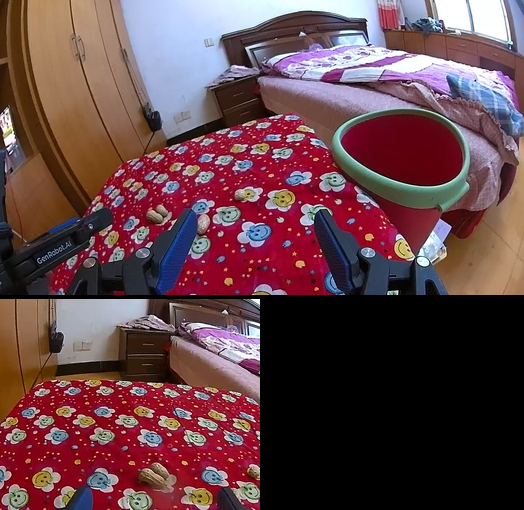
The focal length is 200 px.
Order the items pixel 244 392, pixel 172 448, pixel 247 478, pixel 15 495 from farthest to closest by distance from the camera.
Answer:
pixel 244 392, pixel 172 448, pixel 247 478, pixel 15 495

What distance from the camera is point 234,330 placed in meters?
1.996

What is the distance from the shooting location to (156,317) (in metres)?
1.803

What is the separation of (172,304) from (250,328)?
45.54 inches

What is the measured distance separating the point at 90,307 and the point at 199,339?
1.070 meters

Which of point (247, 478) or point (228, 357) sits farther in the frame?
point (228, 357)

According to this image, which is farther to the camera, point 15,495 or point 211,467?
point 211,467

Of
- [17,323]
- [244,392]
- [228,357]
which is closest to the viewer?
[17,323]

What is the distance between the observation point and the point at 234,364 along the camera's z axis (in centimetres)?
118.0

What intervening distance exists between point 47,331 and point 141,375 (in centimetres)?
94.3

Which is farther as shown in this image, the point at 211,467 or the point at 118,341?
the point at 118,341

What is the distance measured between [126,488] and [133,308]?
77.97 inches

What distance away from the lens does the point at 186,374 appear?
1.524 metres

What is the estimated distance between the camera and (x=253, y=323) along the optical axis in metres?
2.131

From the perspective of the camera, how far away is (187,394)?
0.450 m

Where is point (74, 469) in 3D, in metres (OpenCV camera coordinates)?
(-0.073, 0.081, 0.241)

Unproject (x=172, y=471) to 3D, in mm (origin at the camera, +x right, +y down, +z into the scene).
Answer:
(54, 86, 242)

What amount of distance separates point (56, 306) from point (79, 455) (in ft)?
6.088

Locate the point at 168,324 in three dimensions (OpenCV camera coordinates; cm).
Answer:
(36.1, -81.8, 188.0)

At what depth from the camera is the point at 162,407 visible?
0.388 metres

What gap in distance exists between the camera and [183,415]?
369mm

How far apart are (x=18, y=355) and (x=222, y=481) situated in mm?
871

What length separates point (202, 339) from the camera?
1553mm
